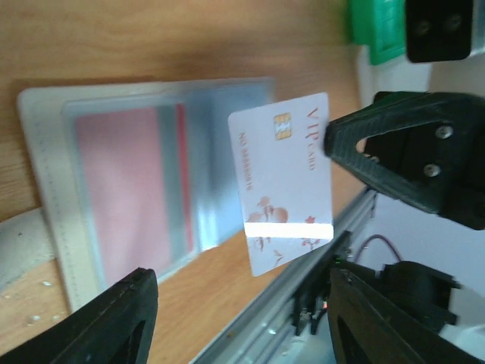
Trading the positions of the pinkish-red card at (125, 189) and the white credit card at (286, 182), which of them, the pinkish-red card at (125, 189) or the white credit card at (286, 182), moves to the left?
The white credit card
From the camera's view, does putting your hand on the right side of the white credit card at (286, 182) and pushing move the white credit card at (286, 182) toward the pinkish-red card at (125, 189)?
Yes
